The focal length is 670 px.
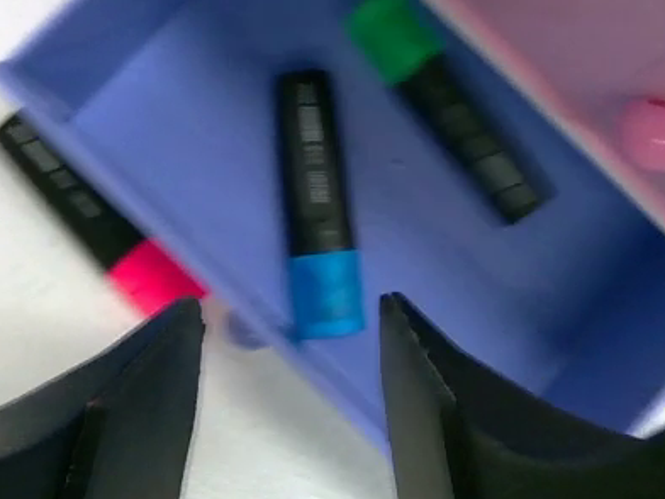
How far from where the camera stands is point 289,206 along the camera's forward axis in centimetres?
26.4

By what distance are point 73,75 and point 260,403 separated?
14.7 centimetres

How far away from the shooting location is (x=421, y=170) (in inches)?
11.18

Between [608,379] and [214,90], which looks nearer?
[608,379]

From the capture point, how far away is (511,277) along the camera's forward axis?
11.33 inches

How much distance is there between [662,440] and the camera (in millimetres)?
36

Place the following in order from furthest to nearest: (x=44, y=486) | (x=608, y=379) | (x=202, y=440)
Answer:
(x=202, y=440), (x=608, y=379), (x=44, y=486)

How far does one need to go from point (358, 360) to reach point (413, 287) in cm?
3.8

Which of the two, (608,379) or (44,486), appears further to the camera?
(608,379)

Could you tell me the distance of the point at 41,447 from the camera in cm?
6.9

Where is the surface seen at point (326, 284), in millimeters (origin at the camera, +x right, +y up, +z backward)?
(-2, -13, -260)

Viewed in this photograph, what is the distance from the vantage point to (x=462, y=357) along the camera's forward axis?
105 millimetres

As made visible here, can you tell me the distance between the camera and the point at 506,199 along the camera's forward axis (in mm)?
271

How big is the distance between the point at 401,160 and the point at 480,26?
90 mm

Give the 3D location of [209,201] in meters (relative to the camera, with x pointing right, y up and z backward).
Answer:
(-0.050, 0.020, -0.273)

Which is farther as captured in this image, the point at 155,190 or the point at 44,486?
the point at 155,190

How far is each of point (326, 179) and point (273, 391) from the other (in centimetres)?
9.0

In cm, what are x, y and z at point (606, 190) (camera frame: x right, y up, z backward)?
(11.9, 2.6, -29.3)

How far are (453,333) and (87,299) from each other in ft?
0.497

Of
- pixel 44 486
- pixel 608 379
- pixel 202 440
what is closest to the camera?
pixel 44 486

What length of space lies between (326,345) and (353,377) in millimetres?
18

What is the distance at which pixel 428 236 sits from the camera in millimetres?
284

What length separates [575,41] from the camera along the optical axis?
171 millimetres
